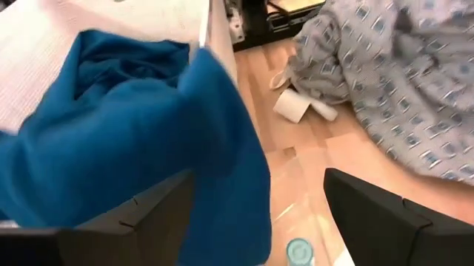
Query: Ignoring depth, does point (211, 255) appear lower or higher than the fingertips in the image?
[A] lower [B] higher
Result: A
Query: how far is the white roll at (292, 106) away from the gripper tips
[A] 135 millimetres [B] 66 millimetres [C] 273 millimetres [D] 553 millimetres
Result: C
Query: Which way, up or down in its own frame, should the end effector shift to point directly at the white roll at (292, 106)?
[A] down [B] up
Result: A
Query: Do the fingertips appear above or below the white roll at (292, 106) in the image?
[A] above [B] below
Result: B
